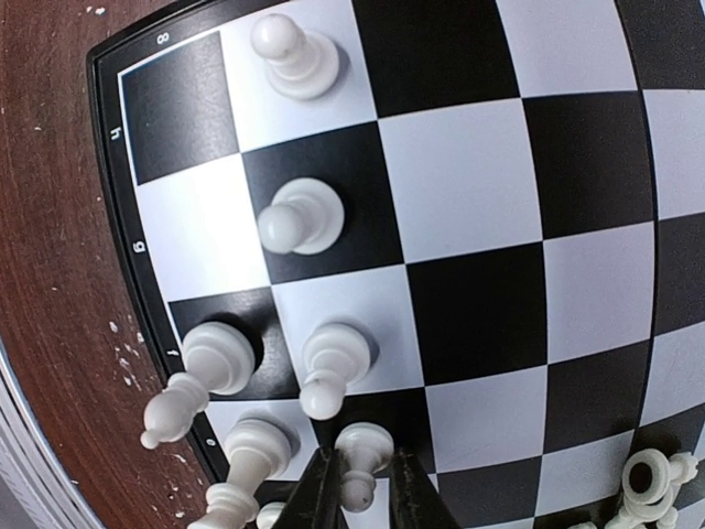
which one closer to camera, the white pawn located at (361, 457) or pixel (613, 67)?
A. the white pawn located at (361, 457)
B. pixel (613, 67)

B

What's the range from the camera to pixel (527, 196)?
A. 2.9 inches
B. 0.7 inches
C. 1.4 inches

A

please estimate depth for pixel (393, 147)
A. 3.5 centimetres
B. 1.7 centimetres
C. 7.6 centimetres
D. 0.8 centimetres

C

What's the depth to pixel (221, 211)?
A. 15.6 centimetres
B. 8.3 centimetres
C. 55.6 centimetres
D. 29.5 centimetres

B

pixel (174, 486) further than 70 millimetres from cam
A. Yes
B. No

A

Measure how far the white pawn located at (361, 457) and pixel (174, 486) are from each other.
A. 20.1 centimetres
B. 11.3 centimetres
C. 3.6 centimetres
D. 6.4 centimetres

B

